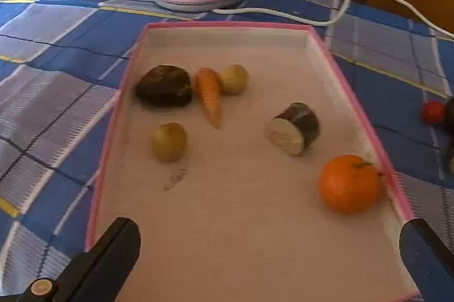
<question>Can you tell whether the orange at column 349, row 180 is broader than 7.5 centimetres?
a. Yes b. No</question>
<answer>b</answer>
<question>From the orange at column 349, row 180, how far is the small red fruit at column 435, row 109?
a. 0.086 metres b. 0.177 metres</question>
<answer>b</answer>
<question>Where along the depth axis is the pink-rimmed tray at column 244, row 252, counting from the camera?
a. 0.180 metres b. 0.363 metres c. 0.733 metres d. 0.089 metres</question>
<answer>a</answer>
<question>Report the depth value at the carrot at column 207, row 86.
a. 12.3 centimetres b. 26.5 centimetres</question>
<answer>b</answer>
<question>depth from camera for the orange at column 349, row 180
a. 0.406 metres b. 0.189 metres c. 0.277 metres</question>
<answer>b</answer>
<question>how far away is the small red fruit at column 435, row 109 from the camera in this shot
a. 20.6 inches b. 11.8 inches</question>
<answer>b</answer>
